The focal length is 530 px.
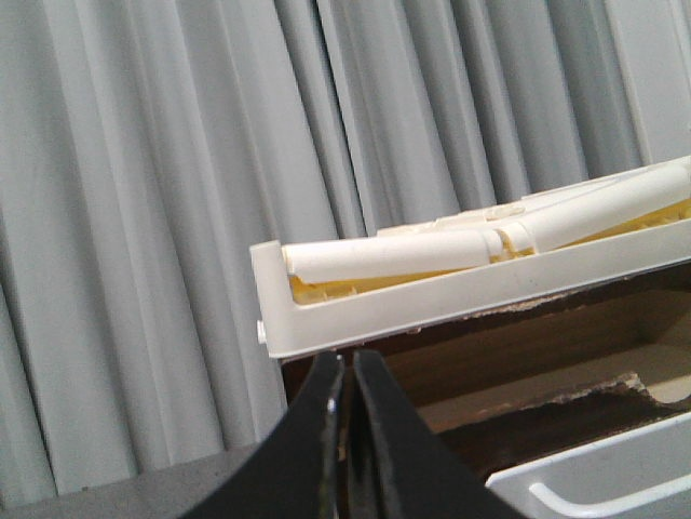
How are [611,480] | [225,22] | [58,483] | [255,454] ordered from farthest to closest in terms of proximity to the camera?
1. [225,22]
2. [58,483]
3. [611,480]
4. [255,454]

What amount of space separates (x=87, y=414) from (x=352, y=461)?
2.653 feet

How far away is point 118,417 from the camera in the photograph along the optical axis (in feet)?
2.610

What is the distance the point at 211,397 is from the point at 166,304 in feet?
0.522

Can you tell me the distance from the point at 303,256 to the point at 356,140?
588mm

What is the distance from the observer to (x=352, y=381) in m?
0.099

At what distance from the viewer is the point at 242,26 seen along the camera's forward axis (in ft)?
2.897

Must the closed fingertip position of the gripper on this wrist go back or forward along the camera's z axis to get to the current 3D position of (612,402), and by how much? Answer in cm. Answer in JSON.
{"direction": "forward", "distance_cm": 11.1}

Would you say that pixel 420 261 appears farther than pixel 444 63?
No

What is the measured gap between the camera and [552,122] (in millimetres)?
1012

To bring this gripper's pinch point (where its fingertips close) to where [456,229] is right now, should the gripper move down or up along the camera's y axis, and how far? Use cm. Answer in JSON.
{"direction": "up", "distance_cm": 3.9}

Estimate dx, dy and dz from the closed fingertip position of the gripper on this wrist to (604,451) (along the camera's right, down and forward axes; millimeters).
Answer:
(106, 54, 104)

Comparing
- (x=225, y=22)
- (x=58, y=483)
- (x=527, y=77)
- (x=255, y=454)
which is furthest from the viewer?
(x=527, y=77)

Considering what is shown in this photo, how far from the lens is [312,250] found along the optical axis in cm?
34.1

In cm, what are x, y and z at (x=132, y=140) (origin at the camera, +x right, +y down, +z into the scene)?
(-33.0, -15.1, 82.5)

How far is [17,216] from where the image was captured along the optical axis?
773 mm

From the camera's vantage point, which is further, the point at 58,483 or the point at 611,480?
the point at 58,483

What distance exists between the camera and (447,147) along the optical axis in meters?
0.965

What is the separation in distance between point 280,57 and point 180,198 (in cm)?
28.1

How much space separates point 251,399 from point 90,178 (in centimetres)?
42.1

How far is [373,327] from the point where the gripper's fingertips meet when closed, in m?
0.222

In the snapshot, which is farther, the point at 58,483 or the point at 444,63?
the point at 444,63

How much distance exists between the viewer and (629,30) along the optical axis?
1.036m

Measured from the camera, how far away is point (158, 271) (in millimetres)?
814

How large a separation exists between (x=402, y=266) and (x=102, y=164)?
0.652m

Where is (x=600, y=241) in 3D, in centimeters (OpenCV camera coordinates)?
(17.3, 0.3, 36.4)

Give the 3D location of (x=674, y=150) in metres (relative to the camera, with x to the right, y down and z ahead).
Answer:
(0.643, -0.170, 1.053)
